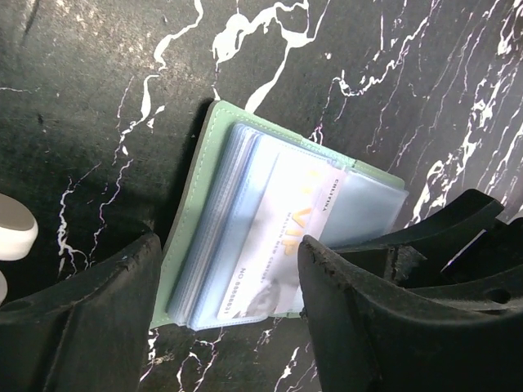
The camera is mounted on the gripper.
Where does the pale credit card at x=285, y=237 sit, left or right, with respect to the gripper?
Answer: right
